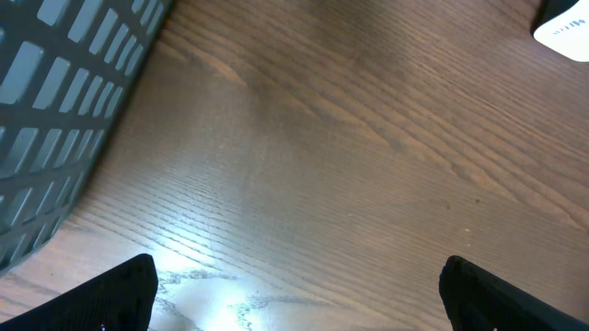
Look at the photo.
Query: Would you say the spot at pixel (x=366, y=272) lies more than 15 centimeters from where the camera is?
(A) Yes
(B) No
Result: A
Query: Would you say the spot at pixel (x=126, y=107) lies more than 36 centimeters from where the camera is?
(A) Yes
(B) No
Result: B
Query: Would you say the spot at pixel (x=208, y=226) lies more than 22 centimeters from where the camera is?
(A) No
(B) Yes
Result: B
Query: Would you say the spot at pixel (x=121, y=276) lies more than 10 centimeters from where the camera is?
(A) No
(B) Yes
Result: A
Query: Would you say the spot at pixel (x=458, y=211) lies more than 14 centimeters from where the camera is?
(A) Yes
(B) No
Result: A
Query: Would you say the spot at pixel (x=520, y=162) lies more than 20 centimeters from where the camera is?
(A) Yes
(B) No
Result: A
